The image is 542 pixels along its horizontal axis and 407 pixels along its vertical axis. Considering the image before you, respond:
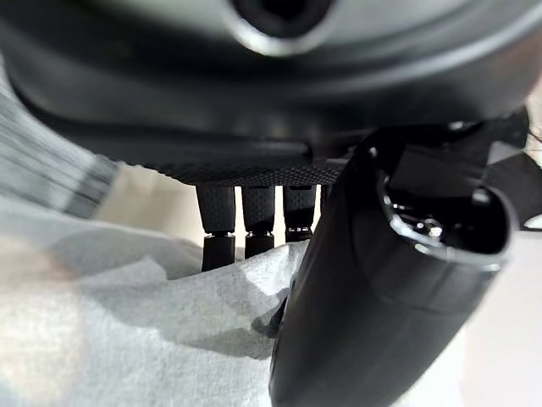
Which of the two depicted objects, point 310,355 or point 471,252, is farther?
point 310,355

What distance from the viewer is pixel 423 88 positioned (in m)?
0.054

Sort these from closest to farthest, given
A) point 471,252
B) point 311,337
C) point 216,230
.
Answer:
1. point 471,252
2. point 311,337
3. point 216,230

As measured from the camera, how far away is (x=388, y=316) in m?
0.070

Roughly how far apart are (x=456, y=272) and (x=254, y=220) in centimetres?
8.8

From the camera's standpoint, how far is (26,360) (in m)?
0.106

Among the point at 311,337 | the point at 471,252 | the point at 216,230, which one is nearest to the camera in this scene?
the point at 471,252

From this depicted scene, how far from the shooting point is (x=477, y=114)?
60mm

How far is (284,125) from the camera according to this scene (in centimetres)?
6.1

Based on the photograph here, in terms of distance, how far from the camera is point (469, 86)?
5.4 centimetres

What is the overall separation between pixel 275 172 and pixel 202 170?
2.5 centimetres

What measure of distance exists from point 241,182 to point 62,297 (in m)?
0.103

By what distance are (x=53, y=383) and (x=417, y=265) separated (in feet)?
0.491

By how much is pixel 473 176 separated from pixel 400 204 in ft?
0.061

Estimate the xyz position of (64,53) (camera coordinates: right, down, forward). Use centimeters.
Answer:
(-4.2, -3.0, 4.8)

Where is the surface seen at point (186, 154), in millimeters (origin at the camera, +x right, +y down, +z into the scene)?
(-27, -16, 71)

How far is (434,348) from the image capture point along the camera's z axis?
0.075 metres

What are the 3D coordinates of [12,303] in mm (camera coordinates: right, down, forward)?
(-120, 40, 112)

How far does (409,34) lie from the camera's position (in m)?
0.049

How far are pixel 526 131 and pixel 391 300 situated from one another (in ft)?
0.180

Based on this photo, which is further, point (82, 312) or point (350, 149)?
point (82, 312)

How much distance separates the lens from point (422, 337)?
71mm
